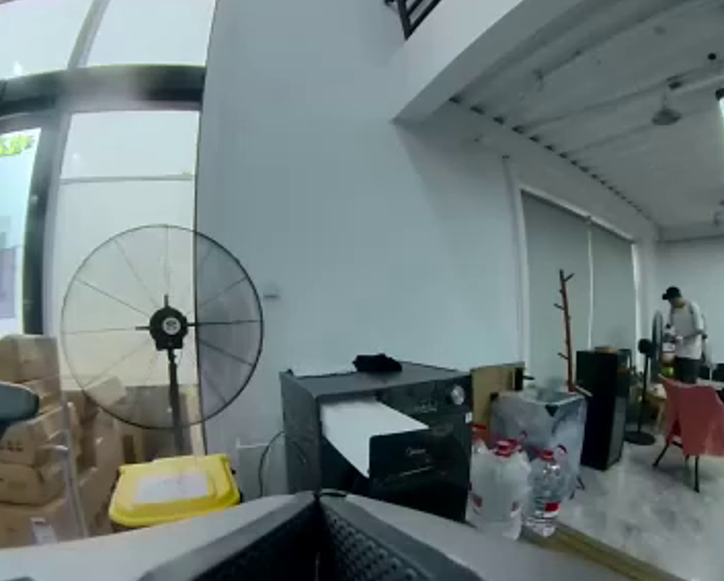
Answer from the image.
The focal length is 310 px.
depth reading for pixel column 161, row 235 - 3 feet
depth reading for pixel column 538, row 341 - 9 feet
depth reading for pixel column 415, row 249 - 7 feet
depth reading for pixel column 489, row 343 - 7 feet
depth reading for pixel column 511, row 335 - 8 feet
depth reading for pixel column 273, row 298 - 5 feet
depth at pixel column 249, row 485 - 4 feet
